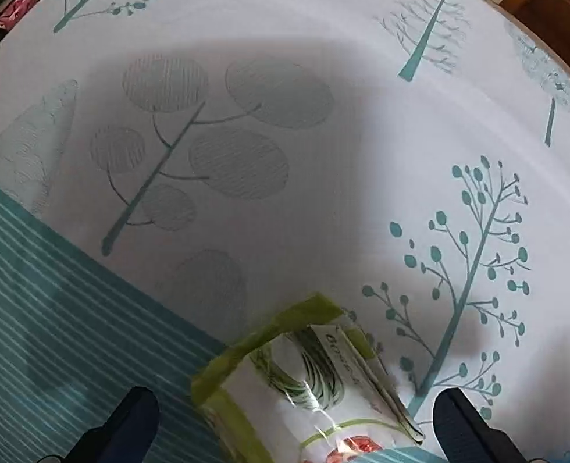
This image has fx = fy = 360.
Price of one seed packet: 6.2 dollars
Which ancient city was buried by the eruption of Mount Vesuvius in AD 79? The Roman city of Pompeii was buried by the eruption.
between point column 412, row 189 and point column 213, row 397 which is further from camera Comparing how far point column 412, row 189 and point column 213, row 397 are from the camera, the farther is point column 412, row 189.
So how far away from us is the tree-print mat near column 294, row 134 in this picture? The tree-print mat near column 294, row 134 has a depth from the camera of 4.9 inches.
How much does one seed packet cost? One seed packet costs 6.2 dollars.
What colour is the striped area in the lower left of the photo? Dark teal
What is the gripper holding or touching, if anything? Nothing that can be clearly seen
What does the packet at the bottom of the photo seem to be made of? It seems to be made of thin, flexible plastic or foil.
